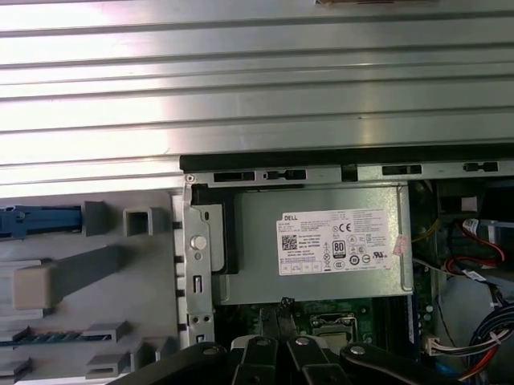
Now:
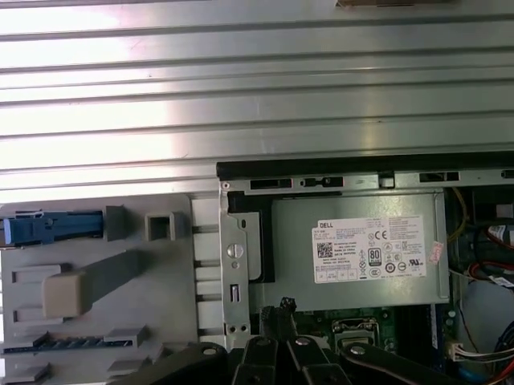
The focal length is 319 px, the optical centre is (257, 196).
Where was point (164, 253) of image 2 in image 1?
[144, 249]
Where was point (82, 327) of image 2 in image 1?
[62, 322]
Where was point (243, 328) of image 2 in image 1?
[206, 319]
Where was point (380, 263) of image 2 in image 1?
[344, 255]
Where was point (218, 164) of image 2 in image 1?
[182, 156]
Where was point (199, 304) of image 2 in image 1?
[179, 299]
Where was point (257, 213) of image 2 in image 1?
[220, 205]
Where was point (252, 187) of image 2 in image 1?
[216, 179]
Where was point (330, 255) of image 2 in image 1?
[294, 247]
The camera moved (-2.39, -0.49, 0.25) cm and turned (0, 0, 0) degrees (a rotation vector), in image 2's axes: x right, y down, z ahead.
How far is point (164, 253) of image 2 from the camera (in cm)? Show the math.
Match in image 1: (144, 249)
Lens distortion: small
Corrected for the turn = (144, 249) rotated by (0, 0, 0) degrees = (144, 249)
Shift in x = 144 − 164 = -20 px
Pixels from centre = 144 − 257 = -113 px
Depth = (focal length × move right − pixels from centre × move ahead) ÷ shift = (319 × (-2.39) − (-113) × 0.25) ÷ (-20) = (-762.41 − (-28.25)) ÷ (-20) = -734.16 ÷ (-20) = 36.7 cm
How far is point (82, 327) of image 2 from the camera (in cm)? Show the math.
Match in image 1: (62, 322)
Lens distortion: small
Corrected for the turn = (62, 322) rotated by (0, 0, 0) degrees = (62, 322)
Shift in x = 62 − 82 = -20 px
Pixels from centre = 62 − 257 = -195 px
Depth = (focal length × move right − pixels from centre × move ahead) ÷ shift = (319 × (-2.39) − (-195) × 0.25) ÷ (-20) = (-762.41 − (-48.75)) ÷ (-20) = -713.66 ÷ (-20) = 35.7 cm
